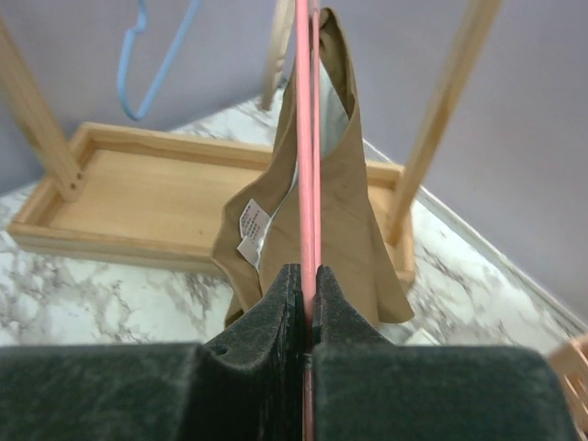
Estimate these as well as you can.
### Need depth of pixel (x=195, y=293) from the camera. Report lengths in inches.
about 22.9 in

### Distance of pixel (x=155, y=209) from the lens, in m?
about 0.662 m

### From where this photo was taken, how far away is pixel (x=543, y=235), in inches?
about 22.9 in

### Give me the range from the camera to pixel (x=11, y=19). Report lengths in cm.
about 55.9 cm

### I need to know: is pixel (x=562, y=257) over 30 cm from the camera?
yep

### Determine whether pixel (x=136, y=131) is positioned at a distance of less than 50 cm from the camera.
nope

